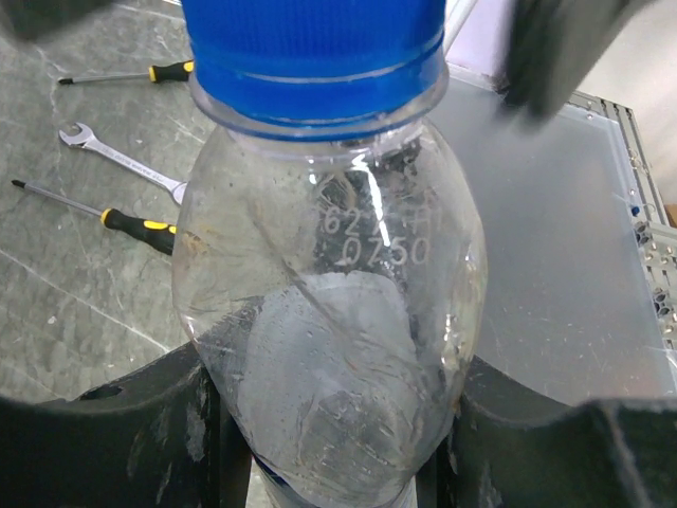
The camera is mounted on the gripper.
distance from camera to pixel (x=217, y=220)?
A: 8.1 centimetres
B: 5.0 centimetres
C: 3.1 centimetres
=> A
Looking at this photo, what's the depth of pixel (x=255, y=231)?
A: 11.6 centimetres
B: 7.8 centimetres
=> B
Quick one: depth of pixel (x=171, y=234)?
A: 46.7 centimetres
B: 22.9 centimetres
C: 11.2 centimetres
=> A
For this image, determine the depth of pixel (x=113, y=187).
A: 49.9 centimetres
B: 26.7 centimetres
=> A
how far away is pixel (x=255, y=231) from pixel (x=171, y=234)
A: 122.6 centimetres
B: 41.8 centimetres
C: 24.4 centimetres
D: 71.6 centimetres
=> B
Is it pixel (x=291, y=201) or pixel (x=625, y=140) that's farther from the camera?
A: pixel (x=625, y=140)
B: pixel (x=291, y=201)
=> A
Tell me if pixel (x=78, y=67) is beyond 80 centimetres from the camera.
A: Yes
B: No
=> B
How far from pixel (x=217, y=220) is pixel (x=113, y=187)?
A: 47.7 centimetres
B: 95.2 centimetres
=> A
